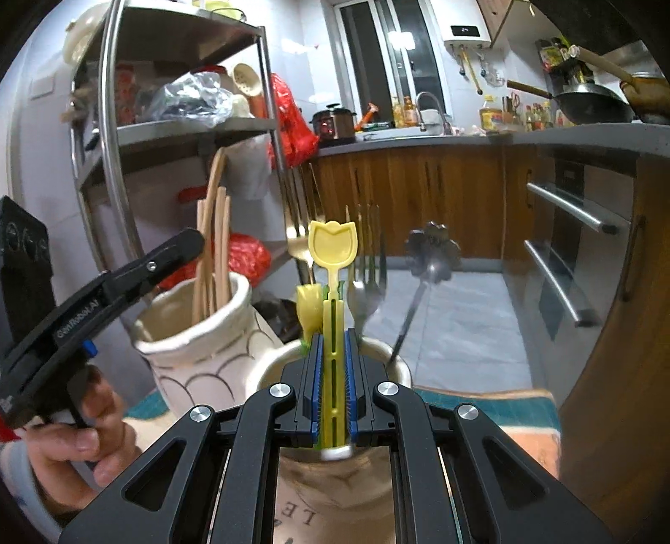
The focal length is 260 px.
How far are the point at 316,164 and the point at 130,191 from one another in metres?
1.097

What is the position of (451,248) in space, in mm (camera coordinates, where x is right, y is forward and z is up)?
(51, 105, 10)

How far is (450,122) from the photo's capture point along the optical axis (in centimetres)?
148.1

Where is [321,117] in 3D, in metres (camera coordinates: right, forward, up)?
(-0.085, 1.419, 0.970)

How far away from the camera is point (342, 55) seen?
1.594 meters

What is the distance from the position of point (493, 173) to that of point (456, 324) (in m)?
0.811

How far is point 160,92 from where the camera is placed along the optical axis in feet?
1.260

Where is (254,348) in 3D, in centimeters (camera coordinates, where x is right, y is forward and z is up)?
(-4.4, 13.2, -4.1)

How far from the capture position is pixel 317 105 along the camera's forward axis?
167.4 centimetres

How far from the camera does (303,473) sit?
88 mm

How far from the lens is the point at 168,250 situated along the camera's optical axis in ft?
0.418

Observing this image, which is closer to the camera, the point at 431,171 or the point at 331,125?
the point at 431,171

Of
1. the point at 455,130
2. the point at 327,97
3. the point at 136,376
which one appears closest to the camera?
the point at 136,376

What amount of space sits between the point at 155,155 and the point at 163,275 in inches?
32.62

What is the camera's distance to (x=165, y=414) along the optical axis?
22.1 cm

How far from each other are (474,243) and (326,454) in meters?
1.499

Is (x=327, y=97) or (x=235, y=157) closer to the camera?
(x=235, y=157)

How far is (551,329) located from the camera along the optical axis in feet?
1.854

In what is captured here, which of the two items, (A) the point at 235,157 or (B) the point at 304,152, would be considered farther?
(B) the point at 304,152

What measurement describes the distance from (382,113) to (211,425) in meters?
2.184

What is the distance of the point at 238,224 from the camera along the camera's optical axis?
3.634ft

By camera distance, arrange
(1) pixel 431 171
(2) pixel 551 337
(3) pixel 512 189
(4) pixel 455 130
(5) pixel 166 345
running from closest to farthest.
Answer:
(5) pixel 166 345 → (2) pixel 551 337 → (3) pixel 512 189 → (1) pixel 431 171 → (4) pixel 455 130

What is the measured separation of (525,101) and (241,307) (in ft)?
6.182
